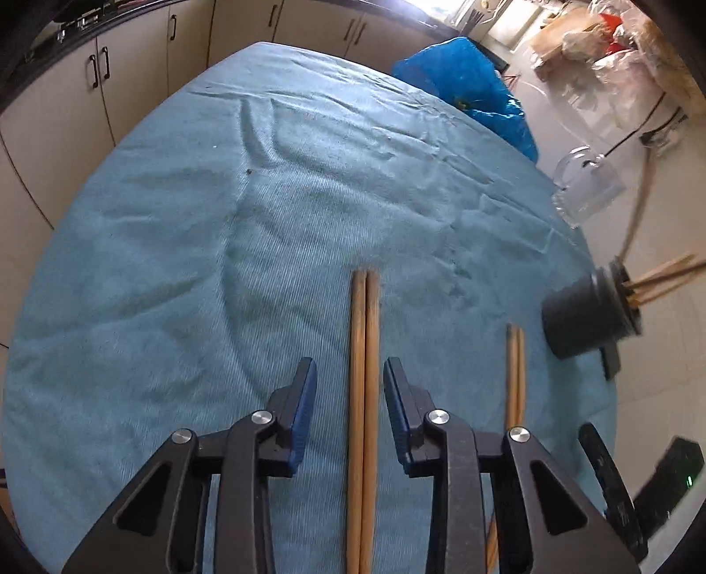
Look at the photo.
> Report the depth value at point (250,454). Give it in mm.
60 mm.
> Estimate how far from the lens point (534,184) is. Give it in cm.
36.6 cm.
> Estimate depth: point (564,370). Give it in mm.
217 mm.
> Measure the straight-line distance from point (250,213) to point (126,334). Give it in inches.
4.2 in.
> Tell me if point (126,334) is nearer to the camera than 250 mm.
Yes.
